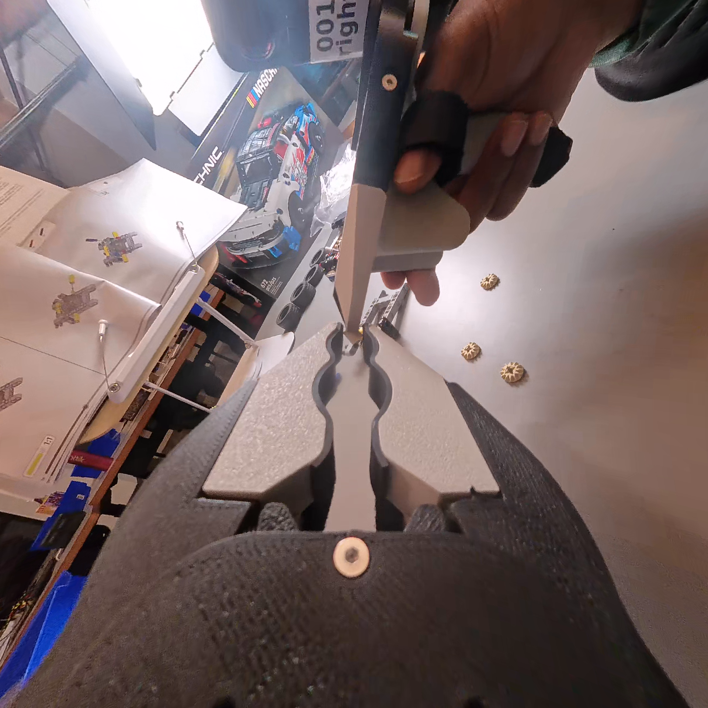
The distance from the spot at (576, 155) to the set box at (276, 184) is 535 mm.
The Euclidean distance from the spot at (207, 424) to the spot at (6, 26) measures 4994 mm.
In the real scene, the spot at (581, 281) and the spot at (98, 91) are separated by 5249 mm, point to point.
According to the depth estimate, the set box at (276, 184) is 602 mm from the camera.
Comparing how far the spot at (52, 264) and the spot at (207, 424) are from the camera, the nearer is the spot at (207, 424).
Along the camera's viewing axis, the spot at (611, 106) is 222 mm out.
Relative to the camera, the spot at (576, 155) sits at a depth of 225 mm.
